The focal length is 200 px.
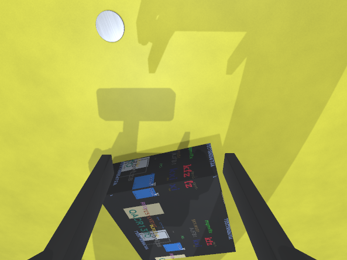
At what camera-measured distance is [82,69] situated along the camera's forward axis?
18.0 centimetres

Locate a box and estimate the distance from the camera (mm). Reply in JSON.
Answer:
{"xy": [171, 205], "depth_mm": 203}

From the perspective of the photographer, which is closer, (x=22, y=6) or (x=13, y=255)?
(x=22, y=6)

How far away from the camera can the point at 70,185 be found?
10.32 inches

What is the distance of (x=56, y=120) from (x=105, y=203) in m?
0.10

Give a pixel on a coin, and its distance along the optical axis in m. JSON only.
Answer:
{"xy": [110, 26], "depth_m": 0.159}

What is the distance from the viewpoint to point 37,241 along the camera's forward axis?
1.110ft

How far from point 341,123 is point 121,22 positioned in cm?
22.6

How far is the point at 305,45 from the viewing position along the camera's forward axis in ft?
0.55

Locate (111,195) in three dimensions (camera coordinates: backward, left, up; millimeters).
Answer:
(-197, 61, -64)

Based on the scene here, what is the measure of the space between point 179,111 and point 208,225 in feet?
0.41

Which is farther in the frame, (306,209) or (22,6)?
(306,209)

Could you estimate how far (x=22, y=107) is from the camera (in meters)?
0.20

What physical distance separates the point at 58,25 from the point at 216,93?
0.14 m

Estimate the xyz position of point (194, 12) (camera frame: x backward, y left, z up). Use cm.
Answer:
(-15.5, -1.6, 9.0)

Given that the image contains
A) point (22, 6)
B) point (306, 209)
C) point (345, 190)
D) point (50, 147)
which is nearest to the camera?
point (22, 6)

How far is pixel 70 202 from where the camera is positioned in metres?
0.28

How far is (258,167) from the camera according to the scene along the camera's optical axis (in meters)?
0.24

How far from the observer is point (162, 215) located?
8.36 inches
